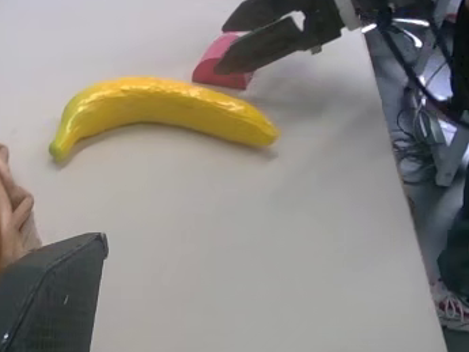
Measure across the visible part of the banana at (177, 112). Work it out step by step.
Actual size ≈ 13.3 cm
Endpoints: (59, 121), (255, 107)
Apparent size = √((255 - 59)² + (121 - 107)²) = 196 px
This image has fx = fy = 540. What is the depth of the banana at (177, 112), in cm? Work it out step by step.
Distance = focal length · actual size / apparent size = 540 · 13.3 / 196 = 36.6 cm
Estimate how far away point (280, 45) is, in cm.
41.3
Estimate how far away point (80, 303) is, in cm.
8.6
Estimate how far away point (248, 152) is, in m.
0.379
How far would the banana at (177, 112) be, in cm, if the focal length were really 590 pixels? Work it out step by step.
Distance = focal length · actual size / apparent size = 590 · 13.3 / 196 = 40.0 cm
